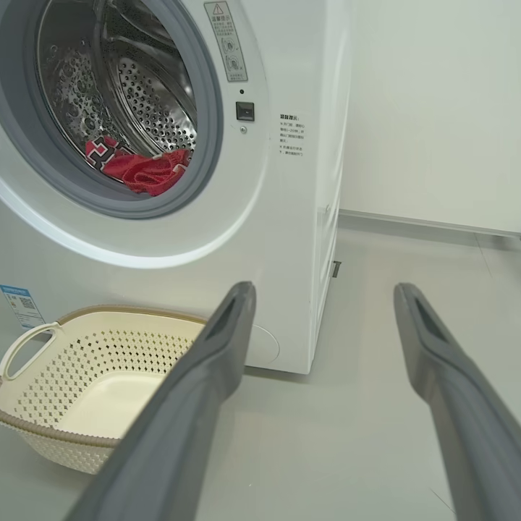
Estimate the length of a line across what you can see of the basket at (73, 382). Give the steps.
Actual size ≈ 23.1 cm
Edge pixels: (28, 443), (129, 307)
Size in the image = sqrt((129 - 28)^2 + (443 - 307)^2) = 169 px
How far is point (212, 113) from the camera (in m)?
0.418
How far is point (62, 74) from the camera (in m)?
0.636
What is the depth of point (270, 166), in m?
0.428
